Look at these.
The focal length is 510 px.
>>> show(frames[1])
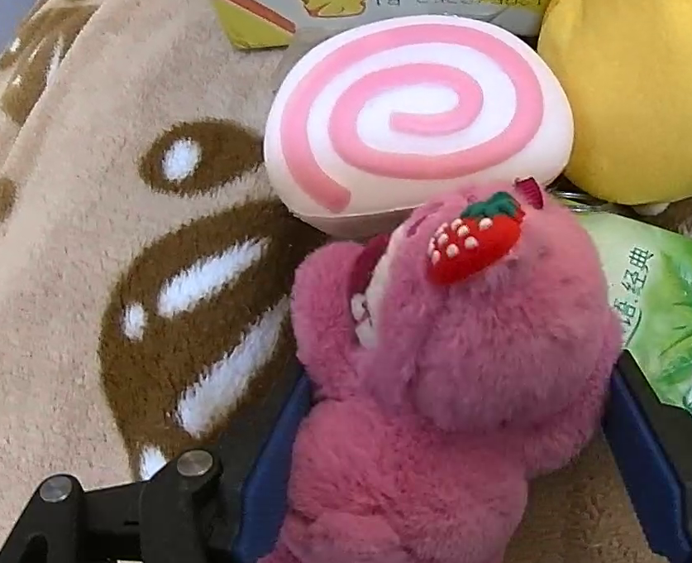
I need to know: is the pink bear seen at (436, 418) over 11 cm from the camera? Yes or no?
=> No
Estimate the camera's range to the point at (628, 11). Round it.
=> 9 cm
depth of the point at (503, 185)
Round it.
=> 10 cm
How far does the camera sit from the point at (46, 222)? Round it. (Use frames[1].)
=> 20 cm
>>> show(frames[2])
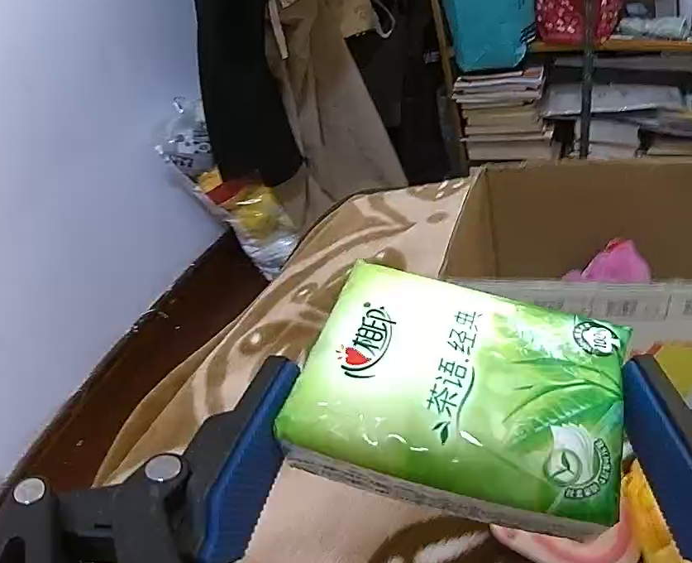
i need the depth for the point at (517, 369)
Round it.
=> 10 cm
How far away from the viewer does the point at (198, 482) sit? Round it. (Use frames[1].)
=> 8 cm
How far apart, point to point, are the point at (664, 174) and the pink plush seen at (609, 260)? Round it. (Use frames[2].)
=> 8 cm
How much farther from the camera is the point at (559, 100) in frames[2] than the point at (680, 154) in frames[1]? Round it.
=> 87 cm
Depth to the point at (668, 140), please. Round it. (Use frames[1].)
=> 10 cm
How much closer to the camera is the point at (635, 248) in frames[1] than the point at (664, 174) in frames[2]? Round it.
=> 18 cm
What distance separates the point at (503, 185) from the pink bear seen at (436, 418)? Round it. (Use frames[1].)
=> 5 cm
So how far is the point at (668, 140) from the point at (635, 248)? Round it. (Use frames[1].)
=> 3 cm
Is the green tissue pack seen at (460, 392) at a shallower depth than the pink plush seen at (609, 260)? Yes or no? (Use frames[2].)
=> Yes
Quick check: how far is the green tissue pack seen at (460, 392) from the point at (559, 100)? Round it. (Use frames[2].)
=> 105 cm
